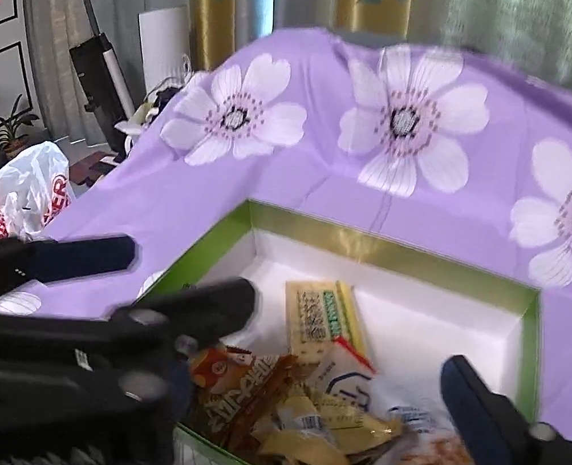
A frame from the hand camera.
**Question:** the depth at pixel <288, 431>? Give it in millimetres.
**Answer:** Roughly 144 millimetres from the viewpoint.

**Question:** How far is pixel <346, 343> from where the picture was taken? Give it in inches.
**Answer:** The depth is 8.6 inches.

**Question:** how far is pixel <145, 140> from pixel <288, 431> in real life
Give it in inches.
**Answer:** 20.8 inches

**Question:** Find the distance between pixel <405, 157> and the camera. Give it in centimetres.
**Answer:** The camera is 46.8 centimetres from pixel <405, 157>.

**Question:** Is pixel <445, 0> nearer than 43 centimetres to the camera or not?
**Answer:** no

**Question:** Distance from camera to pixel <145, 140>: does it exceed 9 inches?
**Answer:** yes

